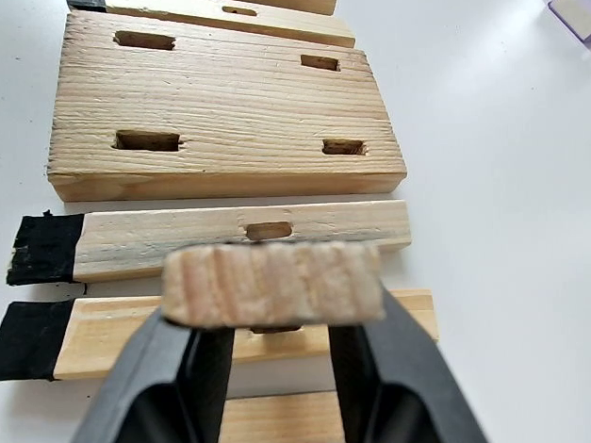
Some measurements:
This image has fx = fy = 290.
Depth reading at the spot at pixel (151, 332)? 0.064 metres
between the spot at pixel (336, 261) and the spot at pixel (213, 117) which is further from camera the spot at pixel (213, 117)
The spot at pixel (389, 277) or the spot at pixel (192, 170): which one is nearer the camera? the spot at pixel (192, 170)
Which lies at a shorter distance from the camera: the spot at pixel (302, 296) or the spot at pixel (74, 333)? the spot at pixel (302, 296)
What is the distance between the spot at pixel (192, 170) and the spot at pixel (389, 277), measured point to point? 0.141 metres
